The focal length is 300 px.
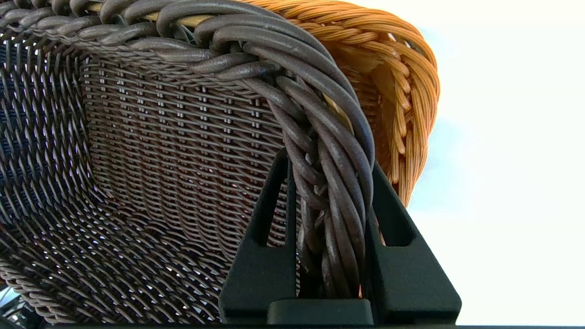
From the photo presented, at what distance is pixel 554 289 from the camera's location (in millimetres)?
254

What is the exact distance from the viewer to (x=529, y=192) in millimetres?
232

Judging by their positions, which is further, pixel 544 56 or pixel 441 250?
pixel 441 250

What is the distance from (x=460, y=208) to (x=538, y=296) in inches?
4.15

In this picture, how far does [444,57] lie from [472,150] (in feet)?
0.256

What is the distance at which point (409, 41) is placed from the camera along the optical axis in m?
0.118

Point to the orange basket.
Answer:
(397, 91)

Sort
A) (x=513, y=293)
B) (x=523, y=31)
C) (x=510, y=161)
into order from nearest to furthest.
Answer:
(x=523, y=31) < (x=510, y=161) < (x=513, y=293)

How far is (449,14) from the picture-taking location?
0.685 feet

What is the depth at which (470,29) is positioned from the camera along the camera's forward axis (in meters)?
0.207

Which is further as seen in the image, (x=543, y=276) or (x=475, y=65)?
(x=543, y=276)

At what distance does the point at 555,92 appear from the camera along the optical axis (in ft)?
0.654

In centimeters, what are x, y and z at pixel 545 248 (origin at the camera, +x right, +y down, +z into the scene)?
(21.0, 6.8, 24.3)

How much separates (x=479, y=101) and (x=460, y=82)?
20 millimetres

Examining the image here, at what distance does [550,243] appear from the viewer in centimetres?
24.0

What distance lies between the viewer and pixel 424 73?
116 millimetres

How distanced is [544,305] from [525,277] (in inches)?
1.24

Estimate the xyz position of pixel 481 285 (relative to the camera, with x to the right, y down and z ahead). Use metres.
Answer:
(0.183, 0.115, 0.284)
